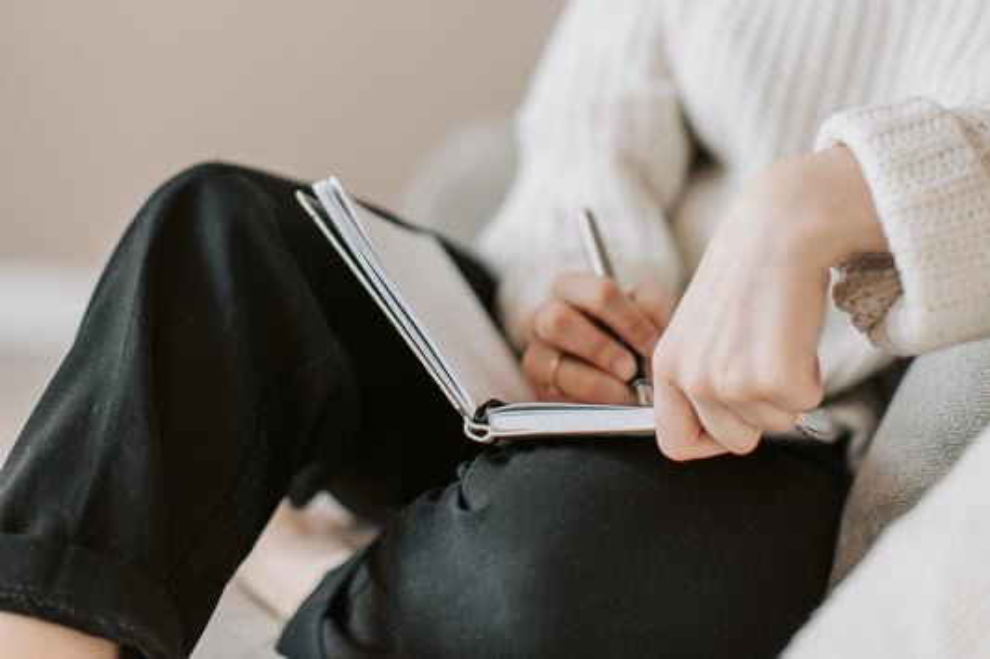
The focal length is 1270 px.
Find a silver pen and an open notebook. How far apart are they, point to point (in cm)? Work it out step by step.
Silver pen: pixel (606, 270), depth ~ 75.1 cm
Open notebook: pixel (454, 329), depth ~ 68.3 cm
Difference across the image ~ 9.4 cm
Depth difference = 75.1 - 68.3 = 6.8 cm
Straight-line distance = sqrt(difference across the image**2 + depth difference**2) = sqrt(9.4**2 + 6.8**2) = 11.6 cm
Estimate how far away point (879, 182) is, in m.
0.547
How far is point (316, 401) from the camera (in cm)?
69.3
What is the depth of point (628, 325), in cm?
71.1
